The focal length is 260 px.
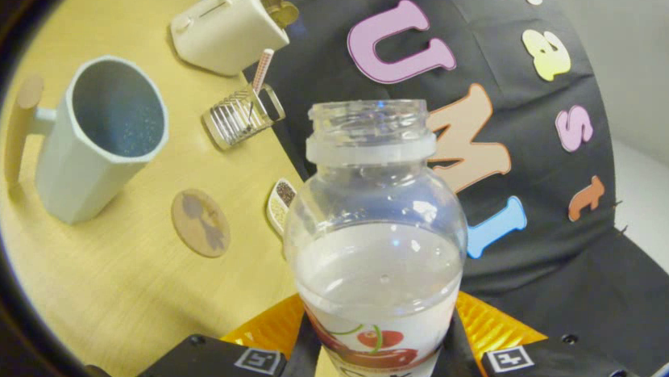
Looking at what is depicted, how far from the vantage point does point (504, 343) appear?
6.9cm

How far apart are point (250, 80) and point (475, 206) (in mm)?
862

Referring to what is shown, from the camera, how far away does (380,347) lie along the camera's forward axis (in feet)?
0.272

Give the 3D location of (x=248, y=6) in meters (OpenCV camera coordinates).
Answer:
(-0.148, -0.301, 0.287)

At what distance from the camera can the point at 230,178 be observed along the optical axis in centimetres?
35.0

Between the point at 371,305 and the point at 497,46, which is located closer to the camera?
the point at 371,305

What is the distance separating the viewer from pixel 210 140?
349mm

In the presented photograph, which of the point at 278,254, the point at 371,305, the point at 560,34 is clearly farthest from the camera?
the point at 560,34

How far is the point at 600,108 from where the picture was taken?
0.682m

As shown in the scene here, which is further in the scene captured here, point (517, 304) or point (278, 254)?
point (517, 304)

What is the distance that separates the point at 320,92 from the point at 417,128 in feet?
2.364

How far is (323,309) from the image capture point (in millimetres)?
86

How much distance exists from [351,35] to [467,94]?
1.387 feet

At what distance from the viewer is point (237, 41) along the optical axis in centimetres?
35.5

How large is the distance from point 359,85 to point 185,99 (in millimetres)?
525

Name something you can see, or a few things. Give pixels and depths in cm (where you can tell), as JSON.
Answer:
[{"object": "cup", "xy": [97, 135]}, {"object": "table", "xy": [107, 288]}, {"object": "small glass", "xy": [238, 116]}, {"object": "bottle", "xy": [375, 240], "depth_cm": 7.8}, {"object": "coaster", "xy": [200, 223], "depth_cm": 25.1}, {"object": "toaster", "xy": [228, 27], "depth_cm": 30.7}]

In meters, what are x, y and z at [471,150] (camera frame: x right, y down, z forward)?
(0.419, -0.137, 0.735)

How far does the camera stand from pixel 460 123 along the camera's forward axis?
71.8cm
